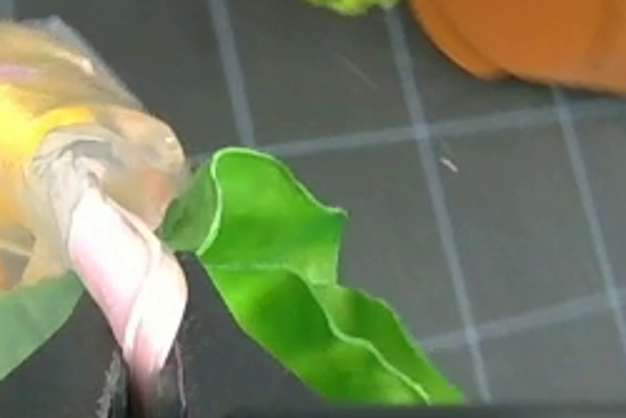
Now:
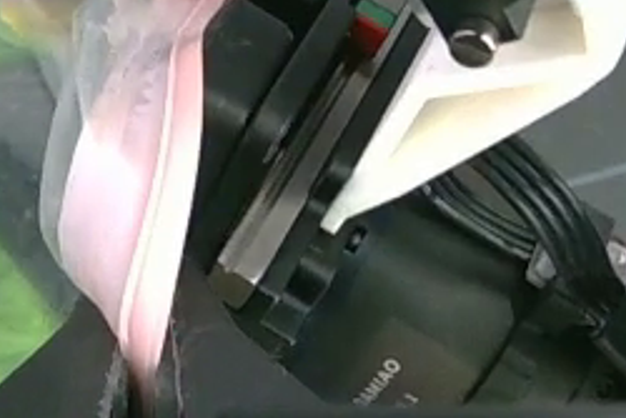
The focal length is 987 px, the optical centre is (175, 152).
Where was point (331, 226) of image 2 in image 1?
out of view
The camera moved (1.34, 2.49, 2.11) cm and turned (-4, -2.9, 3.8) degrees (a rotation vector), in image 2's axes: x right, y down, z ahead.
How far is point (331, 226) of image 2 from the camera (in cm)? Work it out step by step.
Same point in image 1: out of view, so can't triangulate
Depth by eye ~ 14.7 cm
